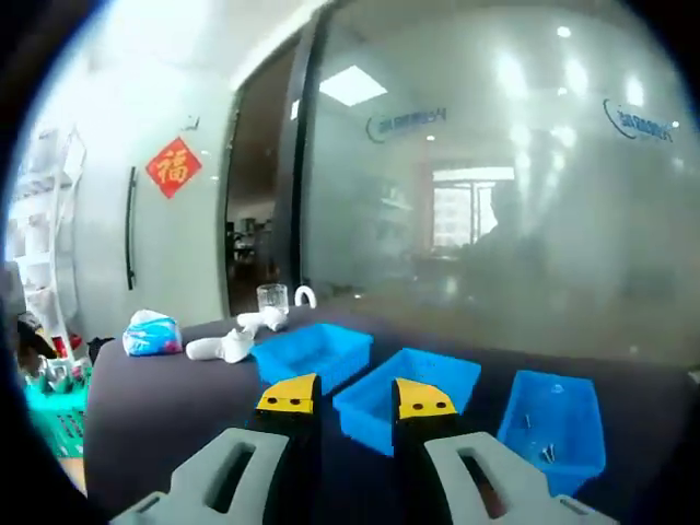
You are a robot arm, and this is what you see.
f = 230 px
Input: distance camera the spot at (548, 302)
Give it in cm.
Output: ~35.5 cm
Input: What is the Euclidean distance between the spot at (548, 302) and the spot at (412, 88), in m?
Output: ~0.613 m
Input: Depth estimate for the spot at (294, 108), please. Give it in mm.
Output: ~703 mm
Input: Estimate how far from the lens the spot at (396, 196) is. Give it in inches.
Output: ~21.7 in
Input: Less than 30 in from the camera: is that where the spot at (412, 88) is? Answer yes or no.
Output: yes
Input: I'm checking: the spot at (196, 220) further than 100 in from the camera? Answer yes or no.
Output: no
